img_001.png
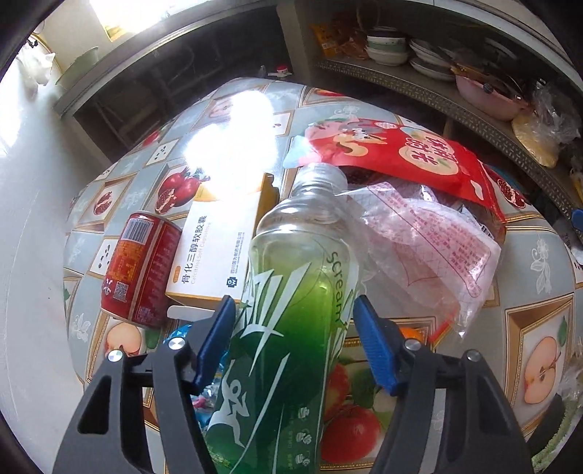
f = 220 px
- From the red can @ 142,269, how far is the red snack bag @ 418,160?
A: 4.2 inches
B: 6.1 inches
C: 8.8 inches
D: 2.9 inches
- C: 8.8 inches
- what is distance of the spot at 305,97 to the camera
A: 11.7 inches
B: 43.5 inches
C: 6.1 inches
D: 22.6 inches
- A: 11.7 inches
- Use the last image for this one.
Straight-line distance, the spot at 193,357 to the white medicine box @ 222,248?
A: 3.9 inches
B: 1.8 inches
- A: 3.9 inches
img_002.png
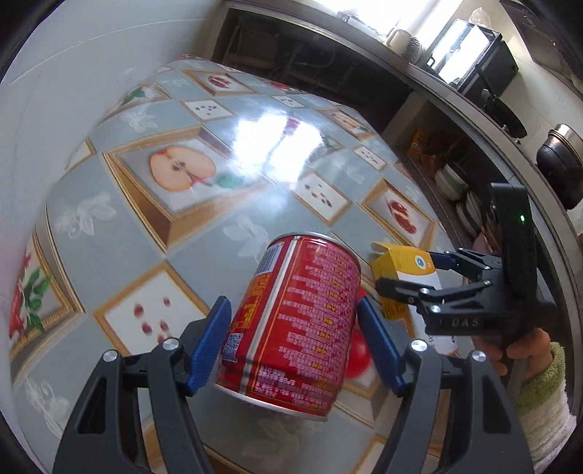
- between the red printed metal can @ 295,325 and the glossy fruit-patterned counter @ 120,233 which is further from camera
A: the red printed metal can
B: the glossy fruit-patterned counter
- B: the glossy fruit-patterned counter
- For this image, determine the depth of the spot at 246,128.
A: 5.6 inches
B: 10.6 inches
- B: 10.6 inches
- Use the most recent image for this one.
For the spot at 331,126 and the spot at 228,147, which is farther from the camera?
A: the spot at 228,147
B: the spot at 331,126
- B: the spot at 331,126
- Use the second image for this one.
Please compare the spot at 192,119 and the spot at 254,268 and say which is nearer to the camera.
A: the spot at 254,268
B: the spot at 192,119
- A: the spot at 254,268
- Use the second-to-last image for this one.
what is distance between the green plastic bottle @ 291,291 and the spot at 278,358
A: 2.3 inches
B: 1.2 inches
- B: 1.2 inches
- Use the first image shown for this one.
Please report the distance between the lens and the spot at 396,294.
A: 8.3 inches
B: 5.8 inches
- B: 5.8 inches
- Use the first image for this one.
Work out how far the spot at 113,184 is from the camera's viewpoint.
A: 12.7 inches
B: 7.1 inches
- A: 12.7 inches
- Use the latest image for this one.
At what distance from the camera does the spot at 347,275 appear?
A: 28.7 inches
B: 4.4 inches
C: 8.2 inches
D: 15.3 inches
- B: 4.4 inches
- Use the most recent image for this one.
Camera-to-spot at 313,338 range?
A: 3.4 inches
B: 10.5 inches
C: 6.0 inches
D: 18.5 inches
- A: 3.4 inches
